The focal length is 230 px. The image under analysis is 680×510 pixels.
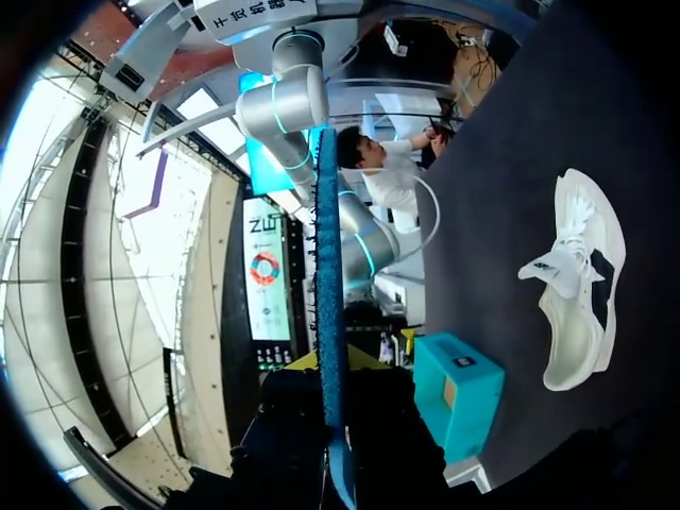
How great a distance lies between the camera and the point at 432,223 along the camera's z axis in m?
0.853

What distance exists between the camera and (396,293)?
9.855ft

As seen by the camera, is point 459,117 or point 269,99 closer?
point 269,99

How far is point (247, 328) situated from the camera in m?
6.633

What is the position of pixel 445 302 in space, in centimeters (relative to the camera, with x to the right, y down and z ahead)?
(40.9, 16.0, 77.5)

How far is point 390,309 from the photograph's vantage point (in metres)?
2.647

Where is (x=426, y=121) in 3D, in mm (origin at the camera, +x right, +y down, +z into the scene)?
(792, -1239, 1622)

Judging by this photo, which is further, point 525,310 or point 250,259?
point 250,259

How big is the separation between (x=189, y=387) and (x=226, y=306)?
2.703 meters

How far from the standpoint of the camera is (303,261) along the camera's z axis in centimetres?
749.2

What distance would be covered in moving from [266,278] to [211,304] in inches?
84.43

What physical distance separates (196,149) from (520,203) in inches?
238.56

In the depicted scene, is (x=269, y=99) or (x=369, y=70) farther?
(x=369, y=70)

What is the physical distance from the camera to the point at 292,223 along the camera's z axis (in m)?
7.515

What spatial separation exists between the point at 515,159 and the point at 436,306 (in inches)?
27.25

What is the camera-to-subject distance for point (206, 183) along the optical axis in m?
5.022

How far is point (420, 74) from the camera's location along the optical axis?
1.311 m

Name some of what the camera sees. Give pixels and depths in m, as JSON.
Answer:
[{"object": "insole", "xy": [327, 299], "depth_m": 0.064}]
